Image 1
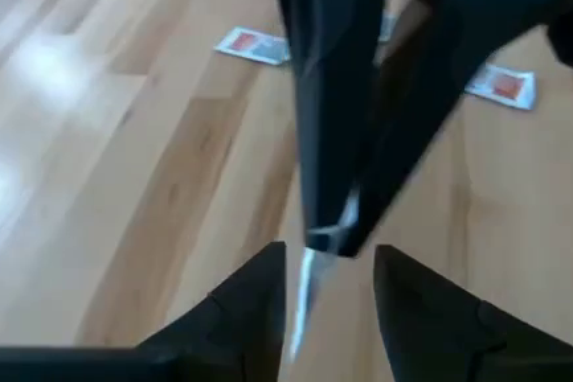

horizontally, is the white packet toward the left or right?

right

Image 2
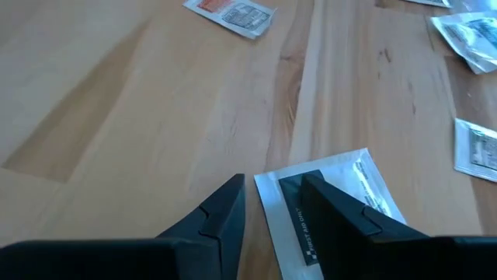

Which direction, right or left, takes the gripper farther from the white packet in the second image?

left

